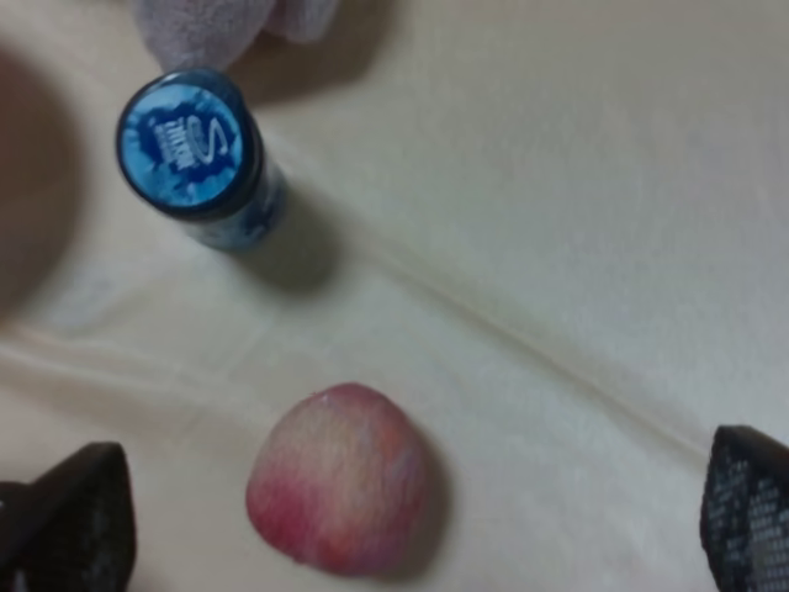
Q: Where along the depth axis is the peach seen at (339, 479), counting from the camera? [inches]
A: 10.4 inches
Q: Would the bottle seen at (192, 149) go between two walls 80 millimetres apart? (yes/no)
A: yes
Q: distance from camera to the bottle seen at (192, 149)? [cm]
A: 25.2 centimetres
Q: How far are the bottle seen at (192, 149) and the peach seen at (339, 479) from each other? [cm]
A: 12.5 centimetres
